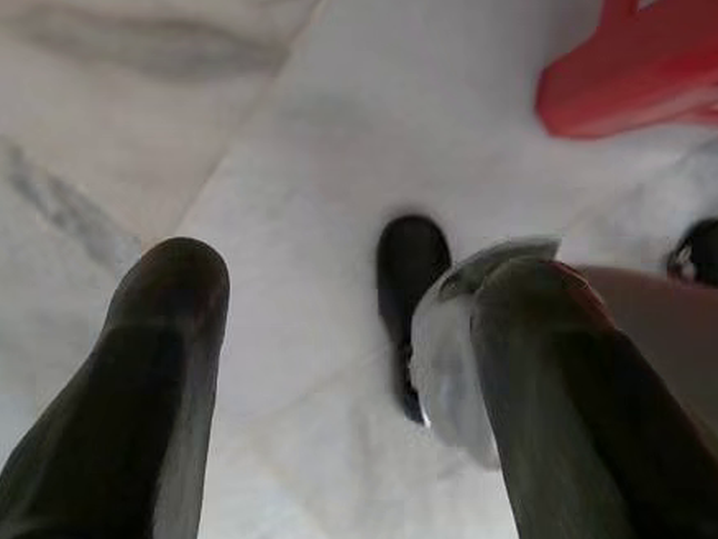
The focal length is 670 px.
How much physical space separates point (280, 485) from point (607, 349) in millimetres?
634

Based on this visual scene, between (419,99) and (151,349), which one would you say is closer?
(151,349)

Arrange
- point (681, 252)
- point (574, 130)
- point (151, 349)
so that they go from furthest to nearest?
point (574, 130) → point (681, 252) → point (151, 349)

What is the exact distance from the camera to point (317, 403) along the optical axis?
65.5 centimetres

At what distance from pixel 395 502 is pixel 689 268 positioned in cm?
34.8

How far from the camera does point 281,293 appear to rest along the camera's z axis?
64.0 cm

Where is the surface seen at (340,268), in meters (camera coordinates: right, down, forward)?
(-0.018, -0.001, 0.639)

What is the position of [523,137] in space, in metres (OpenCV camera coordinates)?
(0.150, -0.122, 0.627)

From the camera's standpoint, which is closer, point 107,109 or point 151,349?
point 151,349

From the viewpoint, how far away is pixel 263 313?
0.642 m

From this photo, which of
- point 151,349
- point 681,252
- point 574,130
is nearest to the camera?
point 151,349

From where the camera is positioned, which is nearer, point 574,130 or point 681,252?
point 681,252

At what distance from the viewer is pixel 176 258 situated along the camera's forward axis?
0.097m

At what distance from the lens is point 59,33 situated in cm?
60.1

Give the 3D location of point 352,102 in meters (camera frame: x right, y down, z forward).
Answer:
(-0.007, -0.155, 0.619)

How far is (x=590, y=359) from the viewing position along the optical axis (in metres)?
0.076

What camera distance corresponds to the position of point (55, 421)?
0.207 feet

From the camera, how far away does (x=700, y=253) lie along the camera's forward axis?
508 millimetres

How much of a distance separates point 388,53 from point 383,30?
0.069ft

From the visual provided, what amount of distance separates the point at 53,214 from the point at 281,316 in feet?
0.798

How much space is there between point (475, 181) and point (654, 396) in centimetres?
57.4

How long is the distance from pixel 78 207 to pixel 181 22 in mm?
202

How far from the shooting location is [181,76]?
2.001ft
